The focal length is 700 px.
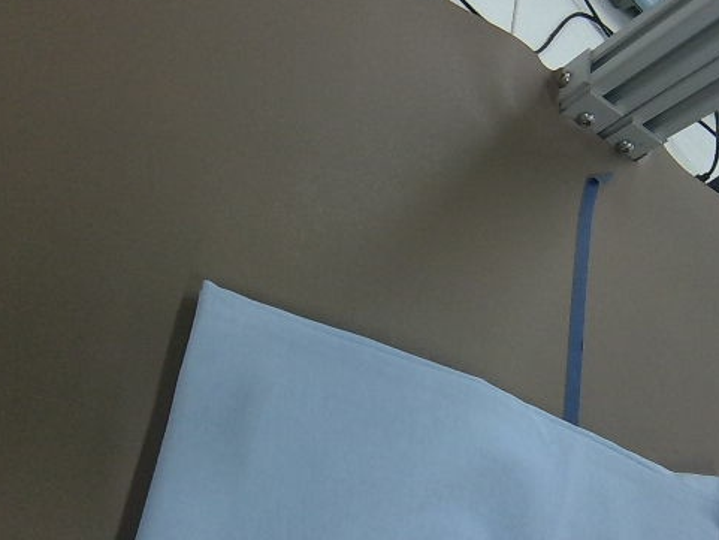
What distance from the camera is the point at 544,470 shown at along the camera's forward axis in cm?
30.8

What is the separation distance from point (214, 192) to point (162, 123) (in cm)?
3.2

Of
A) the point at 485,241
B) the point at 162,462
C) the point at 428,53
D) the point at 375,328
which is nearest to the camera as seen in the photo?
the point at 162,462

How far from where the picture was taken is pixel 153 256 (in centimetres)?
24.9

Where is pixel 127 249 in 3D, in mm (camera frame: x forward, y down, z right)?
(245, -7, -81)

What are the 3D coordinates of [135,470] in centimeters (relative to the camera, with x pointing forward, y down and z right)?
(22.1, 6.4, -7.2)

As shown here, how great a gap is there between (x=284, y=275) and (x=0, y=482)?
0.397 feet

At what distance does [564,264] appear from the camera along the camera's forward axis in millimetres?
364

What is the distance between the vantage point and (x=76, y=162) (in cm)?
24.7

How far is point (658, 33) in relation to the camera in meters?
0.346

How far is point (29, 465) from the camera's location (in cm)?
20.6

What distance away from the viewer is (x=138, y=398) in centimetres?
22.9

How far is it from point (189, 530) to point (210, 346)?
0.062 metres

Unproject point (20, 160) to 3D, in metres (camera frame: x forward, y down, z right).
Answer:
(0.237, -0.037, -0.114)

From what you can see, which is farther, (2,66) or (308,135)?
(308,135)

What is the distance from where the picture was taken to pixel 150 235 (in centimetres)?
25.1

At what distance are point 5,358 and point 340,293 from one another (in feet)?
0.409

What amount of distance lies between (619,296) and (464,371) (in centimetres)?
12.5

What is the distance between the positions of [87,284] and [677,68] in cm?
30.0

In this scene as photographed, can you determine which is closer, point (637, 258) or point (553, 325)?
point (553, 325)

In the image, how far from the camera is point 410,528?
26.3 centimetres

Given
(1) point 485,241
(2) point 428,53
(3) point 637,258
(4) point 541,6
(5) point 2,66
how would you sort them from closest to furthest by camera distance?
(5) point 2,66
(1) point 485,241
(2) point 428,53
(3) point 637,258
(4) point 541,6

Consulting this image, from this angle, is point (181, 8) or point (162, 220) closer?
point (162, 220)
